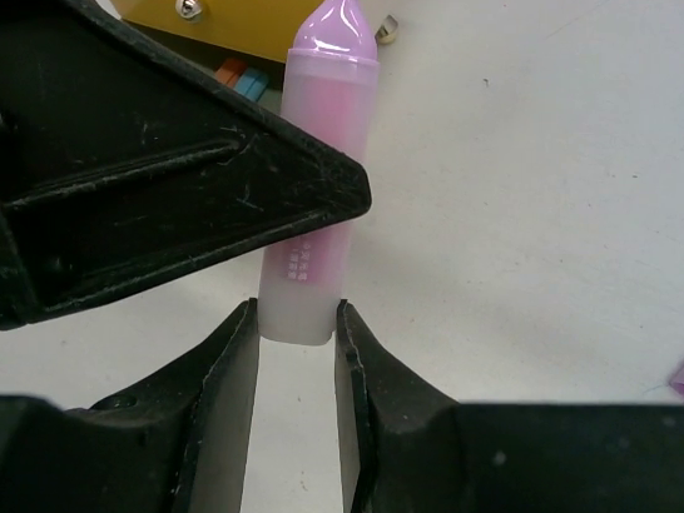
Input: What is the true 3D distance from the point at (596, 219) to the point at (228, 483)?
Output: Approximately 36.8 centimetres
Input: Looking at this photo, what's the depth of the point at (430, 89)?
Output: Approximately 46.3 centimetres
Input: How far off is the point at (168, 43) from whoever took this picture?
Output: Approximately 44.7 centimetres
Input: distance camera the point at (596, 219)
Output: Approximately 38.2 centimetres
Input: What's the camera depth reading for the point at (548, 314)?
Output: Approximately 35.3 centimetres
